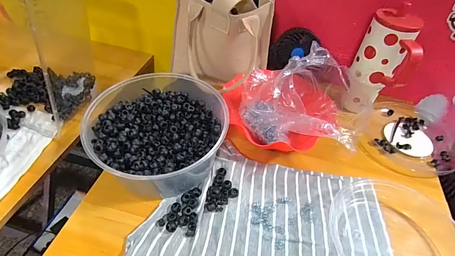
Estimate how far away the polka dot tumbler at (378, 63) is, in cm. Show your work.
Endpoints: (409, 2), (357, 112)
Physical size ≈ 24.7 cm
Size in the image = √((409 - 357)² + (112 - 2)²) = 122 px
Focal length ≈ 280 px
Depth = focal length × physical size / size in the image = 280 × 24.7 / 122 = 56.7 cm
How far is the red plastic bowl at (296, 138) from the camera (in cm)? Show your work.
Endpoints: (227, 82), (306, 150)
Physical size ≈ 21.4 cm
Size in the image = √((306 - 227)² + (150 - 82)²) = 104 px
Depth = focal length × physical size / size in the image = 280 × 21.4 / 104 = 57.6 cm
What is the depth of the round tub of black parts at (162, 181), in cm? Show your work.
Endpoints: (79, 132), (227, 132)
Physical size ≈ 25.3 cm
Size in the image = 227 - 79 = 148 px
Depth = focal length × physical size / size in the image = 280 × 25.3 / 148 = 47.9 cm
